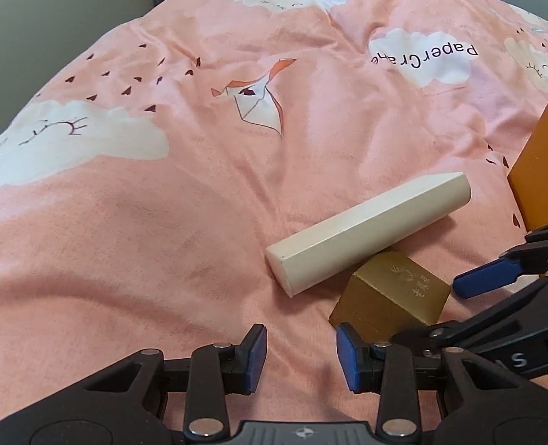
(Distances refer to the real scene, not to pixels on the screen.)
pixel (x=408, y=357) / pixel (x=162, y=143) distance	19.9cm.
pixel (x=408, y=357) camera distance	8.8cm.
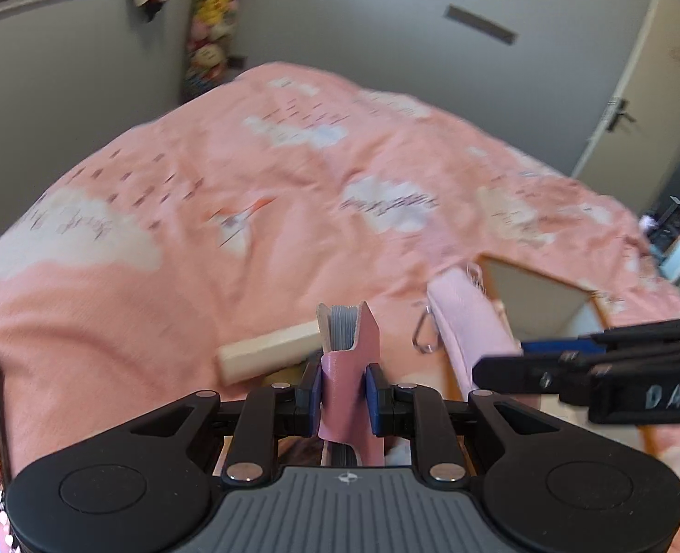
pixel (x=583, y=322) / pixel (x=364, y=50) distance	185.3cm.
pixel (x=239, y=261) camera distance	40.1cm.
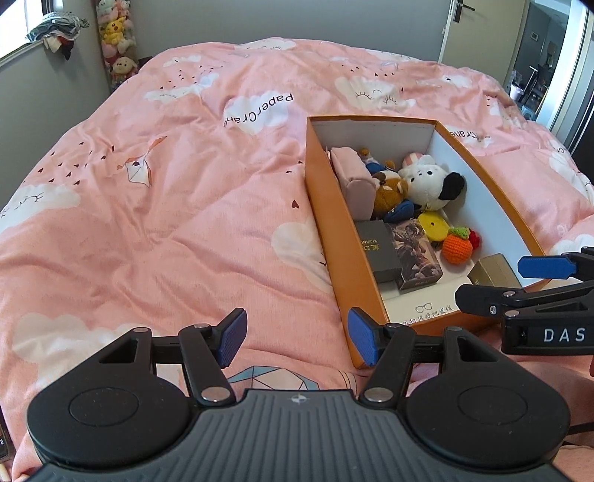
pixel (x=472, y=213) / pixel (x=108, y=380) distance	41.1cm.
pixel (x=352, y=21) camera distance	142.3cm.
